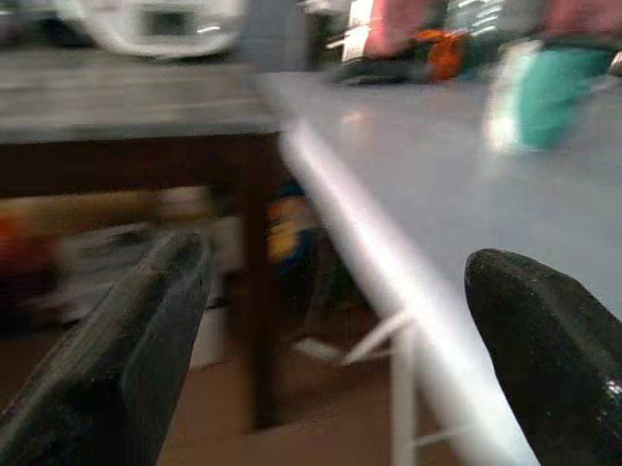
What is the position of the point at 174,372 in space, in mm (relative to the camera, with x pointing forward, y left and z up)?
(77, 28, -28)

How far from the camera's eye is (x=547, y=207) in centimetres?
29.5

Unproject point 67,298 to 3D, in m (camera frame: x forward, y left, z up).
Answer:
(0.842, 0.531, -0.143)

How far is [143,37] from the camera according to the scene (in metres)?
0.749

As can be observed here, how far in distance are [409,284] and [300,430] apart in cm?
79.3

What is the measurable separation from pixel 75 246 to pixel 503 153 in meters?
0.960

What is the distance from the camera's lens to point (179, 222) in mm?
1044

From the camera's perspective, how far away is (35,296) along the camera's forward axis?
1.051 m

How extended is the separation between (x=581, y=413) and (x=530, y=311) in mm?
19

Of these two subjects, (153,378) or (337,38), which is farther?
(337,38)

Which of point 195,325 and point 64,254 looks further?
point 64,254

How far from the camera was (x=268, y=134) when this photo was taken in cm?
47.7

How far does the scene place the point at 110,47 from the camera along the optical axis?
2.419 feet

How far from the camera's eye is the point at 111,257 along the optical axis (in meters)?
0.947

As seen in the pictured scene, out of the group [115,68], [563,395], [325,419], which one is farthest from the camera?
[325,419]

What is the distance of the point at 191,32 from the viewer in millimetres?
764

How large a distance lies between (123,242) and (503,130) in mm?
901

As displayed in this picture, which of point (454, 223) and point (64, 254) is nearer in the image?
point (454, 223)

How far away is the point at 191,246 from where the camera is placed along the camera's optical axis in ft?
0.295

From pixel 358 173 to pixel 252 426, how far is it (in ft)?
2.443

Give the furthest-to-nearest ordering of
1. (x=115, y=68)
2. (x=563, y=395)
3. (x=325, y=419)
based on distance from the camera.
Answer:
(x=325, y=419) > (x=115, y=68) > (x=563, y=395)

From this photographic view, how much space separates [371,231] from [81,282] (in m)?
0.843

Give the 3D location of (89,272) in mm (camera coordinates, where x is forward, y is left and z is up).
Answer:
(906, 519, -92)
